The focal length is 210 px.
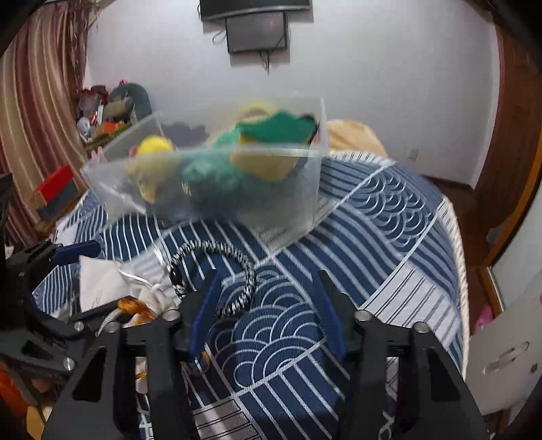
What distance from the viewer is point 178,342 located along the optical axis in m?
0.07

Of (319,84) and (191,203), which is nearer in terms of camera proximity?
(191,203)

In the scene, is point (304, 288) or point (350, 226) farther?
point (350, 226)

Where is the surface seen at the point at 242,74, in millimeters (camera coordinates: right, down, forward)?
(-161, -1056, 1185)

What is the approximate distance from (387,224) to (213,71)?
1585 mm

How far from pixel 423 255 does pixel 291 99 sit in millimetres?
221

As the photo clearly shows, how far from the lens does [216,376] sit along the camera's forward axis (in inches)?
4.06

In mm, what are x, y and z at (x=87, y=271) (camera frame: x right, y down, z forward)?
(-142, 37, 120)

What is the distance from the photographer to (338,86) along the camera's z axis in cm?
114.2

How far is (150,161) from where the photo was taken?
14.1 centimetres

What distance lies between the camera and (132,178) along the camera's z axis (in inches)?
6.37

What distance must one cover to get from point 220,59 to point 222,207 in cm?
152.0

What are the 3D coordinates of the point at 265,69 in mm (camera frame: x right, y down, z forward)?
(1, -1066, 1145)

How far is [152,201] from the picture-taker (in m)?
0.18

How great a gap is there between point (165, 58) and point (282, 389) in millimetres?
1873

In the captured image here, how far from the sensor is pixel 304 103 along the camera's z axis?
22.2 cm

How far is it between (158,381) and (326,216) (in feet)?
0.51

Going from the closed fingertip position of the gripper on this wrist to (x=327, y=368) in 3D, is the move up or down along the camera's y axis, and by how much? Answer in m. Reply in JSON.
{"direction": "down", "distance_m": 0.050}

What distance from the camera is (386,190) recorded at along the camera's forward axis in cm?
16.8

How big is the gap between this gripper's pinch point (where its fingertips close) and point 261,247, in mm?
37

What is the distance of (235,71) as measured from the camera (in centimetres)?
117.1

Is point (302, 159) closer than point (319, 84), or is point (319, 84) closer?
point (302, 159)

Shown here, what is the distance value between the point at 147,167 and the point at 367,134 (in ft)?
2.46

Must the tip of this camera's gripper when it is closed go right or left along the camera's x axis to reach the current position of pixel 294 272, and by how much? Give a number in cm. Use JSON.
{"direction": "right", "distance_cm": 2.0}

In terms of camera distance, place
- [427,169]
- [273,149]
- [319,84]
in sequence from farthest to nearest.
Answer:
[427,169], [319,84], [273,149]

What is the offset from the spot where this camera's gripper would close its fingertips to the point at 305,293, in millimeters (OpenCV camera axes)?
(25, 9, 3)

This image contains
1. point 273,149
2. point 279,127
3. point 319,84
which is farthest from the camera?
point 319,84
